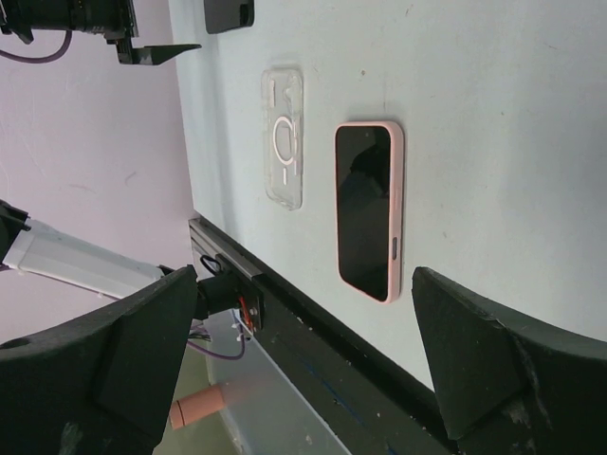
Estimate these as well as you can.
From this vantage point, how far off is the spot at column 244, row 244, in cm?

60.7 centimetres.

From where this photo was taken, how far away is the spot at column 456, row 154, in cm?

23.7 centimetres.

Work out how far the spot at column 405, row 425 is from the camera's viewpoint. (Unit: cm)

33.4 centimetres.

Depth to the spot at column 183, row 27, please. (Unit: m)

0.656 metres.

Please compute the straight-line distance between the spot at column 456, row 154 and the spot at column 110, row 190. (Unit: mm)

757 millimetres.

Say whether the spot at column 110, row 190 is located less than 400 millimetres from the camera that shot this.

No.

